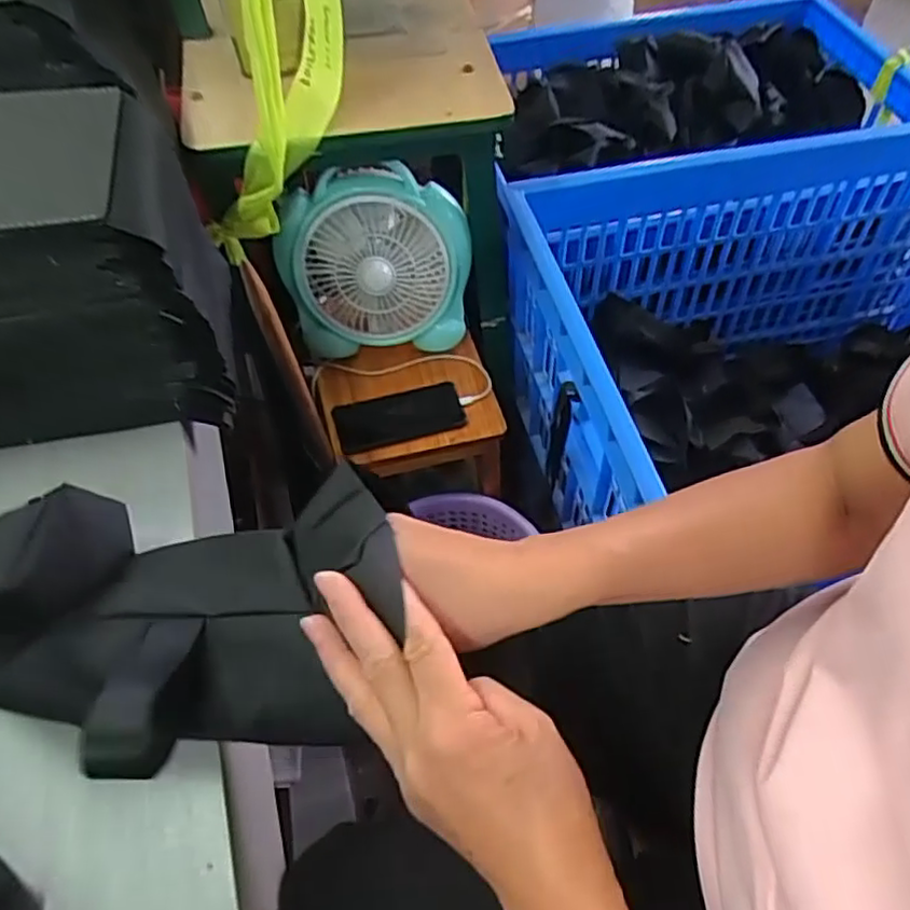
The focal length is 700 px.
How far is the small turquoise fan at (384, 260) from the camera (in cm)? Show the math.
Edge pixels: (274, 260), (472, 260)
Actual size ≈ 25.5 cm
Apparent size = 472 - 274 = 198 px
Distance = focal length × actual size / apparent size = 700 × 25.5 / 198 = 90.2 cm
